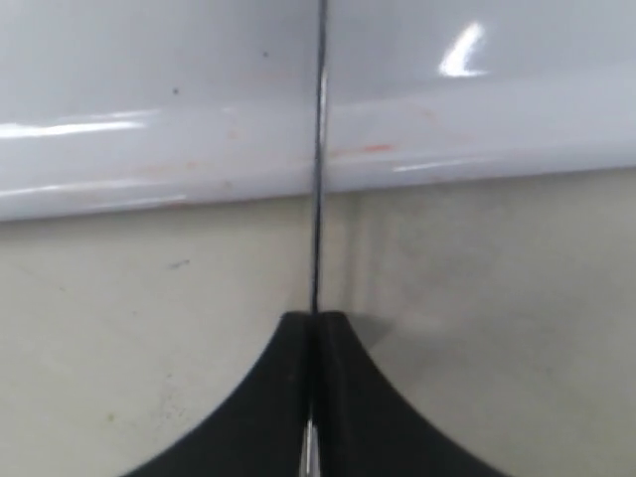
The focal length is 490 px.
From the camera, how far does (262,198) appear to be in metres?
0.11

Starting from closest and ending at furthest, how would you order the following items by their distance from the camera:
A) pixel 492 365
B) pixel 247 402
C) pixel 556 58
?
pixel 247 402 < pixel 556 58 < pixel 492 365

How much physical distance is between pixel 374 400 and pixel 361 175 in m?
0.04

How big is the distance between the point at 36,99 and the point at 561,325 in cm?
13.0

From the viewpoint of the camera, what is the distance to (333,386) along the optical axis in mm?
83

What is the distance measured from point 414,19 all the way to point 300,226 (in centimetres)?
5.0

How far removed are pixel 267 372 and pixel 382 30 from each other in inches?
2.76

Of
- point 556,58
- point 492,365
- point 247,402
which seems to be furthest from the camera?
point 492,365

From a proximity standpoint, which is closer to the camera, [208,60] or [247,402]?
[247,402]

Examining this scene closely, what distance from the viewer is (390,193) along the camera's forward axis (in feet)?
0.36

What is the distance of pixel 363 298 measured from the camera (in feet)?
0.39

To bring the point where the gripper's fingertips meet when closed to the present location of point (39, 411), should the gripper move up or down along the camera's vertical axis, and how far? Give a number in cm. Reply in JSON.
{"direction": "down", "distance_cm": 1.9}

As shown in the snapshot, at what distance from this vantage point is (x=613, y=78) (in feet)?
0.33

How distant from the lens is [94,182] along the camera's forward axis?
104mm

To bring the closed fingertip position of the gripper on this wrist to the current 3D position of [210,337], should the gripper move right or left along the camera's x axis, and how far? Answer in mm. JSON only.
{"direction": "left", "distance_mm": 26}

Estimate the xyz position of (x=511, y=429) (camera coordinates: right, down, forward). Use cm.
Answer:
(5.1, 5.5, 12.8)

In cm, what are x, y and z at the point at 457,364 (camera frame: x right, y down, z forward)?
(3.5, 3.6, 12.3)

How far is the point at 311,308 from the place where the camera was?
11.9 centimetres

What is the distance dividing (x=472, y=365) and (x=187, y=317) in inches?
2.83

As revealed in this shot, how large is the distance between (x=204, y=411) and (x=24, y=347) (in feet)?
0.16

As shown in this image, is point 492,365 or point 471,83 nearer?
point 471,83

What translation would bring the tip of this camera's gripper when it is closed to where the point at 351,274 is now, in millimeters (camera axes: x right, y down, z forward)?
(9, -18, -3)

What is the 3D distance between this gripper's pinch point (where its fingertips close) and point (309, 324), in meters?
0.01

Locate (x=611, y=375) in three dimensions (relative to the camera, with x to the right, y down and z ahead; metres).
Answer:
(0.073, 0.039, 0.123)

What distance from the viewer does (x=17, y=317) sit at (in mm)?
122

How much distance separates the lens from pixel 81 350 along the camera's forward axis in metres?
0.12

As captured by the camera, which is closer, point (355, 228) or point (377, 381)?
point (377, 381)
